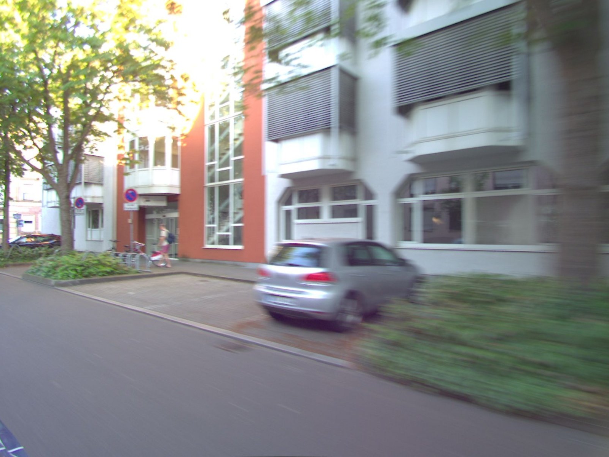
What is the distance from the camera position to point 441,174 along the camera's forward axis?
428 inches

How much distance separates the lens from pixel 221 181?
19046 mm

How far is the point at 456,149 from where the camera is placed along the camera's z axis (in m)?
9.49

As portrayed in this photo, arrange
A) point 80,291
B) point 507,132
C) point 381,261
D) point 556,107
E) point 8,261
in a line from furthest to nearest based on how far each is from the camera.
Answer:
point 8,261
point 80,291
point 507,132
point 381,261
point 556,107

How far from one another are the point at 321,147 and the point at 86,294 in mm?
7802

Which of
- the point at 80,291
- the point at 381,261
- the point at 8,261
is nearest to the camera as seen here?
the point at 381,261

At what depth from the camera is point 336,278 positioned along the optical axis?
577 centimetres

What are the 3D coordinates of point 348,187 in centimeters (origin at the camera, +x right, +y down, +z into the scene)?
(162, -149, 1412)

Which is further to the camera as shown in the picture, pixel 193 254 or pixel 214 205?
pixel 214 205

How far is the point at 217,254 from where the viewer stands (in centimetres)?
1685

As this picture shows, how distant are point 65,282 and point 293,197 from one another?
832cm

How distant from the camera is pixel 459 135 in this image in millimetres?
9152

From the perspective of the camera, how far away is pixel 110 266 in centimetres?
1243

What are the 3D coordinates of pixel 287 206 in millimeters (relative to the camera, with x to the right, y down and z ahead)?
(-638, -798, 14380)

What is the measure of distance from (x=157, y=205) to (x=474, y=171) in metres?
15.1

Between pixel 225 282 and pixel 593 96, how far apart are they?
34.1ft

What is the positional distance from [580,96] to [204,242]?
15.6 meters

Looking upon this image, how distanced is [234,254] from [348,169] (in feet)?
22.1

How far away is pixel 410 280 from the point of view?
7.54m

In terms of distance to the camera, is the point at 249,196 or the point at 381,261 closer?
the point at 381,261

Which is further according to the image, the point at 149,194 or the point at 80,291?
the point at 149,194

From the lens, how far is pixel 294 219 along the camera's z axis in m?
14.2

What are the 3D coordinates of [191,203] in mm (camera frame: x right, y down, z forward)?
(-5515, -1188, 18216)
